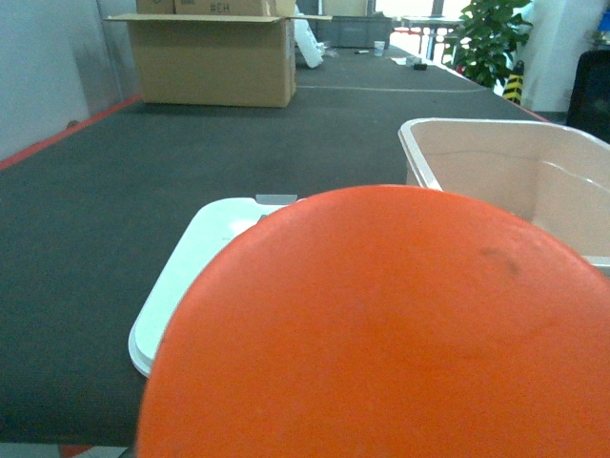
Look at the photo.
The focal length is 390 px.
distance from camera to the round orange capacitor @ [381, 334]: 7 centimetres
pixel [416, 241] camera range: 8 centimetres
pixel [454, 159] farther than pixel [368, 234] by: 45 centimetres
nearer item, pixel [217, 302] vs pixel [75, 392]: pixel [217, 302]
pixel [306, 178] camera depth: 73 centimetres
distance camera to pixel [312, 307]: 7 centimetres
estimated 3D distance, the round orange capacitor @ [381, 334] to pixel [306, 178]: 68 centimetres
